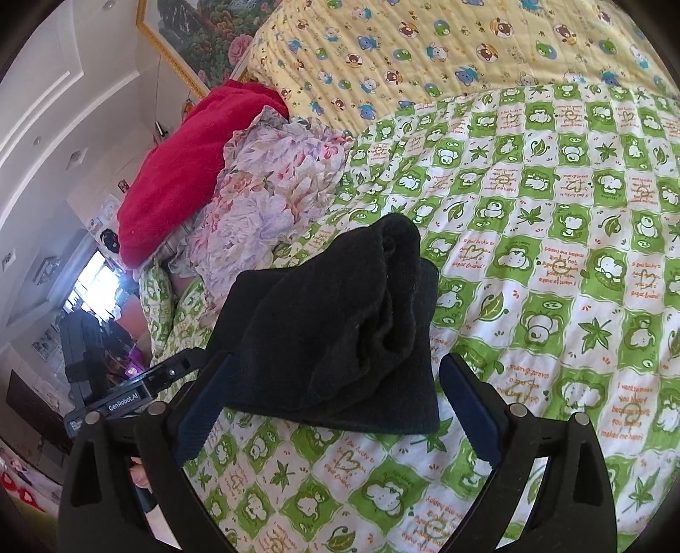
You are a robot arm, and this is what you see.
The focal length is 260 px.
[request] What's the camera's distance to the spot at pixel (497, 411) in m?
[reply] About 0.07 m.
[request] How far away from the viewer does the spot at pixel (497, 427) sit in m?
[reply] About 0.06 m.
[request] When you look at this photo, can you tell me which of the two, the spot at pixel (219, 322) or the spot at pixel (520, 200), is positioned farther away from the camera that took it?
[reply] The spot at pixel (219, 322).
